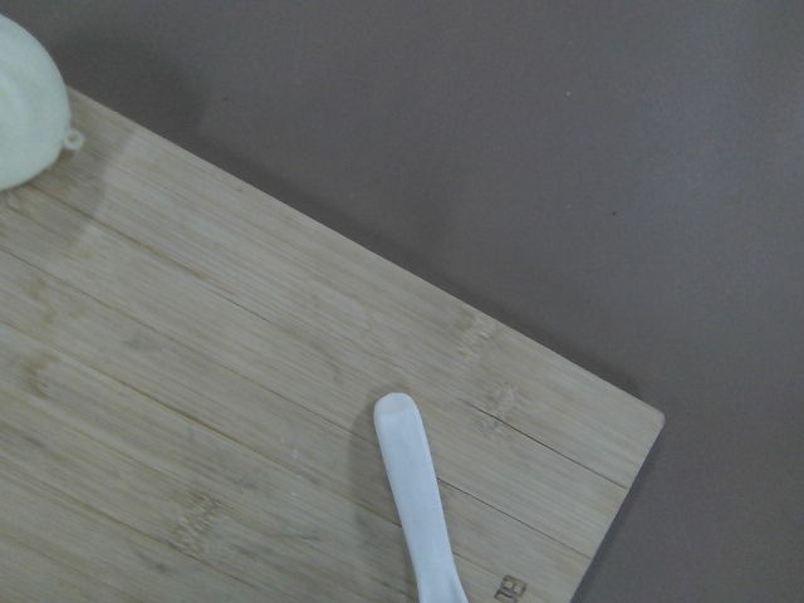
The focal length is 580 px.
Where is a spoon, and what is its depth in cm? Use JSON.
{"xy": [397, 420], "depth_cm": 21.5}
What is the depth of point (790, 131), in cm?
25.2
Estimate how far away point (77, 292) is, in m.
0.21
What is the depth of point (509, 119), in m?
0.24
